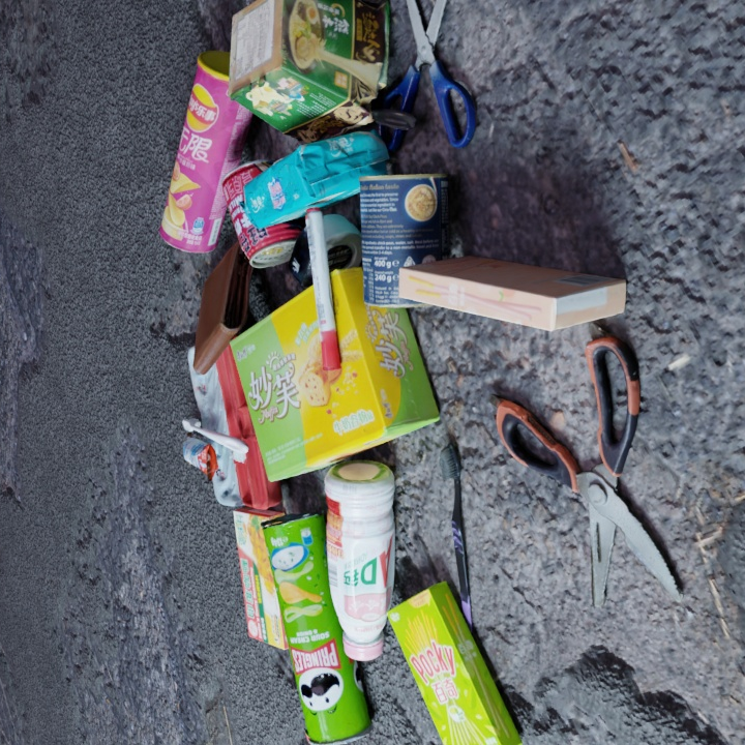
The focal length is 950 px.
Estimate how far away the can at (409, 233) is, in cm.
81.1
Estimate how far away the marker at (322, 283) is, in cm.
84.4
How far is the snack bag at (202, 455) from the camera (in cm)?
114.6
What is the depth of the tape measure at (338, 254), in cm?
90.0
